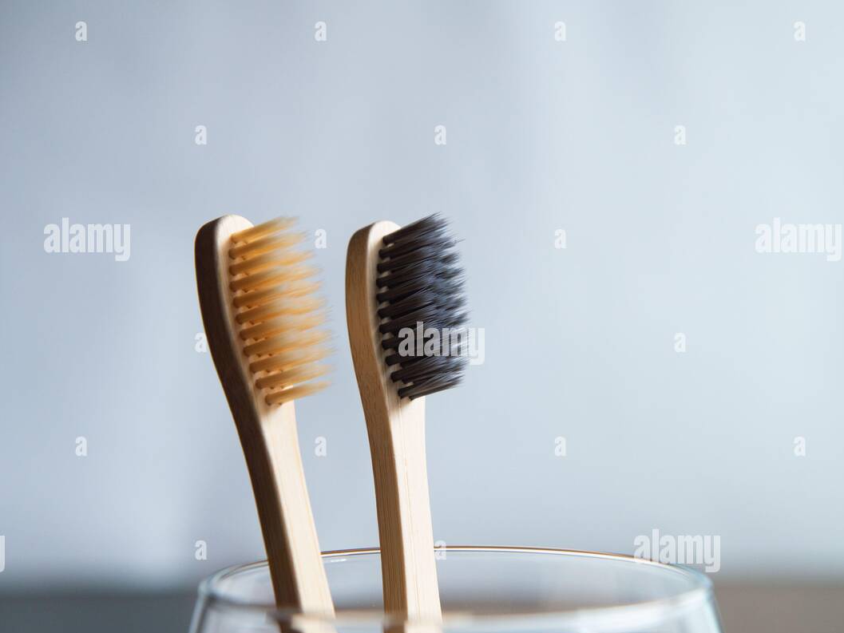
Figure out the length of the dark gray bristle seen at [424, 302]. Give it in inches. 1.2
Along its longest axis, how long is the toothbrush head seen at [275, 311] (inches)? 1.1
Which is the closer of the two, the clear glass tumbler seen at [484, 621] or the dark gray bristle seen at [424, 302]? clear glass tumbler
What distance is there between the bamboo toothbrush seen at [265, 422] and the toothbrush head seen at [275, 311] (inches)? 0.7
